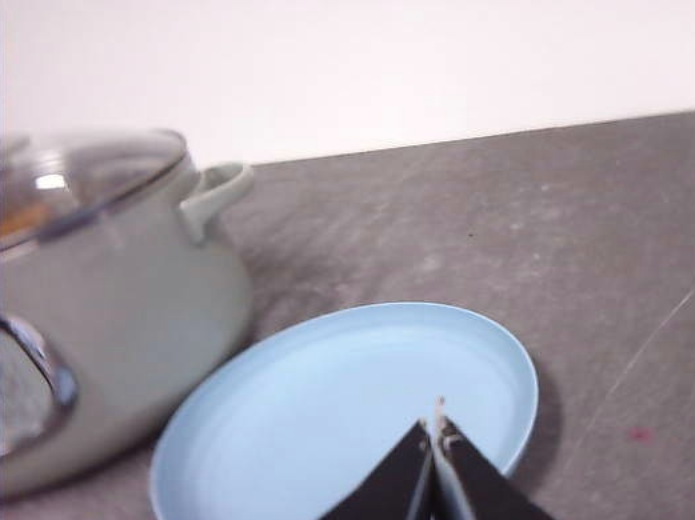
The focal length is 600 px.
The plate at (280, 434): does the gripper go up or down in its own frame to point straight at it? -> down
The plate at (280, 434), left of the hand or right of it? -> left
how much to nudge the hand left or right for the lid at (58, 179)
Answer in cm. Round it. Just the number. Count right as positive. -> -27
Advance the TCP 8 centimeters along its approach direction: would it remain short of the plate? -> yep
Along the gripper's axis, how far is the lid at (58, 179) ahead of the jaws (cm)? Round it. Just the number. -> 33
